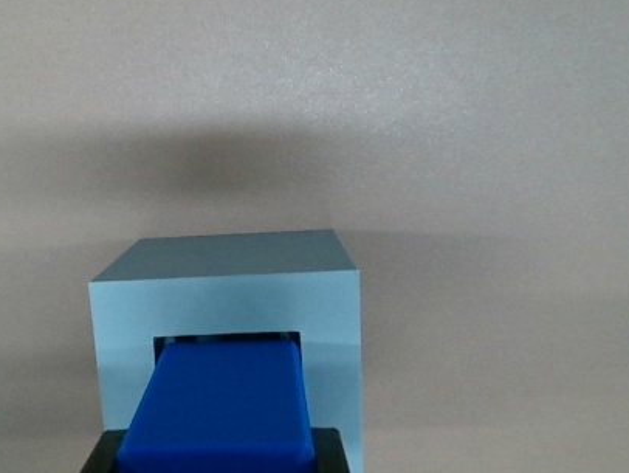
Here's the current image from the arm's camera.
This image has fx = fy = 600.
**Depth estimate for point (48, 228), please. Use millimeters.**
I'd estimate 267 mm.

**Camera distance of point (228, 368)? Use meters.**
0.171 m.

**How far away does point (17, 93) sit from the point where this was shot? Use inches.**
About 10.1 in.

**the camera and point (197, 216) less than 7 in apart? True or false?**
false

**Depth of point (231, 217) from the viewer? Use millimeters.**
About 274 mm from the camera.

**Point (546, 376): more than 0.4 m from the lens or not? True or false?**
false

